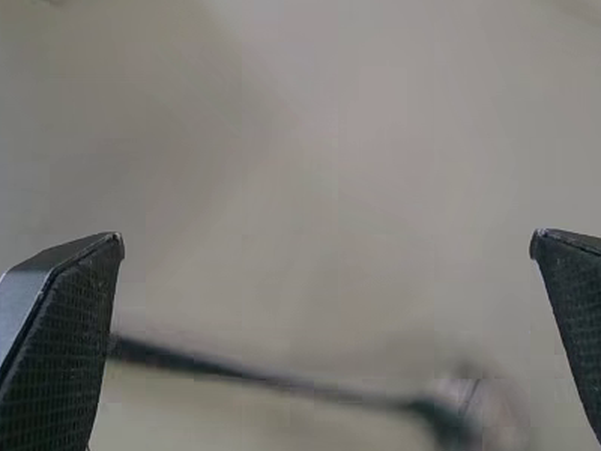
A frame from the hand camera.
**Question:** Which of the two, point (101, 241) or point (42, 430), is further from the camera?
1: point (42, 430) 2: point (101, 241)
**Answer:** 2

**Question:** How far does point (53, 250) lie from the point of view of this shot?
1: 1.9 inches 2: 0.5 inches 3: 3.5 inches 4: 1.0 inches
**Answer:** 3

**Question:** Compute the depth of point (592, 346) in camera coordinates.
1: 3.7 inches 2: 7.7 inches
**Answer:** 1

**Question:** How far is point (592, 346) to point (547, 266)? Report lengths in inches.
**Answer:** 0.7 inches

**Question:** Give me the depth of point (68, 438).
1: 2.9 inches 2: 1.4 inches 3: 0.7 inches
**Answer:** 1

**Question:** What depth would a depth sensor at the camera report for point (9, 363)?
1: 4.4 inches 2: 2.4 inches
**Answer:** 2

